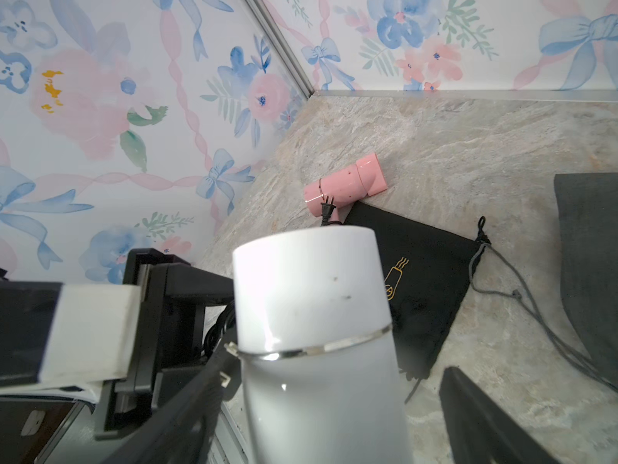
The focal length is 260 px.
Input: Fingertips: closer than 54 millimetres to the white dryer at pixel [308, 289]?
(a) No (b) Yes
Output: b
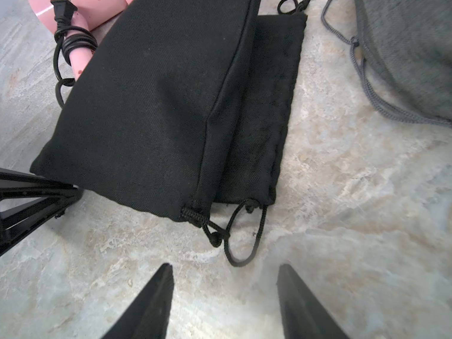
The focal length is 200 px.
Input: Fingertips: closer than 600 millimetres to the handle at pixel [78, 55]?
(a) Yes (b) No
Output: a
